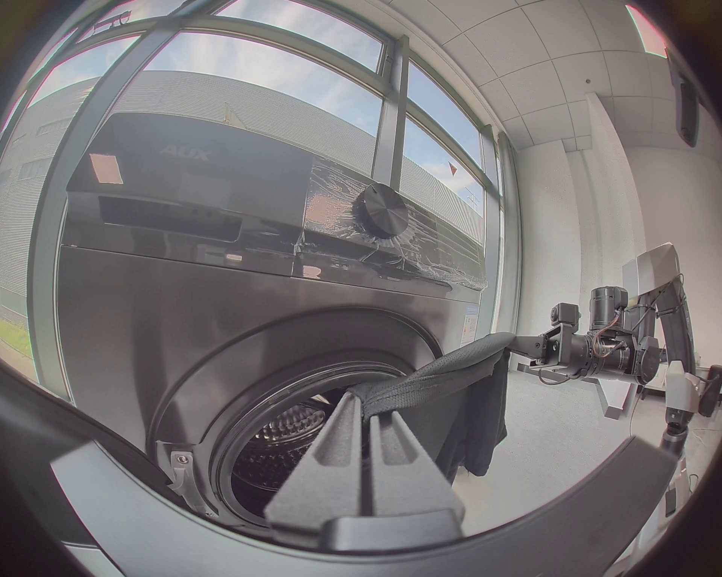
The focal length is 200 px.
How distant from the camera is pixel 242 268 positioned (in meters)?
0.141

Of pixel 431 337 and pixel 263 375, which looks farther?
pixel 431 337

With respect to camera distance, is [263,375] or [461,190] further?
[461,190]

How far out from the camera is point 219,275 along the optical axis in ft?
0.433

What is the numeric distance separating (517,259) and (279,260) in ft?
7.575

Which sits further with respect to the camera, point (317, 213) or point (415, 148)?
point (415, 148)

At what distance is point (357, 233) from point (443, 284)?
17.2 centimetres

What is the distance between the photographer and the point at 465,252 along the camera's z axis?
0.325m

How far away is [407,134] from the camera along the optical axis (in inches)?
40.69

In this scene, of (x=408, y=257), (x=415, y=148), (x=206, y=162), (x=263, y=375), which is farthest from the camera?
(x=415, y=148)

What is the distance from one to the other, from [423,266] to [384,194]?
10.6 centimetres

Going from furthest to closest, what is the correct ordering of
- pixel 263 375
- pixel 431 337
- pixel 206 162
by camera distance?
pixel 431 337 > pixel 263 375 > pixel 206 162

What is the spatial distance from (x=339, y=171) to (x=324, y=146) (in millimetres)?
907

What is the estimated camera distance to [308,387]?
0.182 m

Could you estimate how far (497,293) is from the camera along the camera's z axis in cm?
174.2

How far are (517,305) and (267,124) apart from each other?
2525mm

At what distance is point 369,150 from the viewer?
0.995 metres

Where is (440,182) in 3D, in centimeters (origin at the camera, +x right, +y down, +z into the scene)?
(59.9, -77.4, 127.5)

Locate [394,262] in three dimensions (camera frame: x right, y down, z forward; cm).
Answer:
(3.9, -2.8, 22.1)

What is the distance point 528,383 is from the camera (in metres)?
1.377

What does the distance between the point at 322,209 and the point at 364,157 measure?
3.444 ft

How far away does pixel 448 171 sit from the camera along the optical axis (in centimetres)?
132.6

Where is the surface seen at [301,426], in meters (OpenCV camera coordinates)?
(-0.166, 0.398, 0.472)
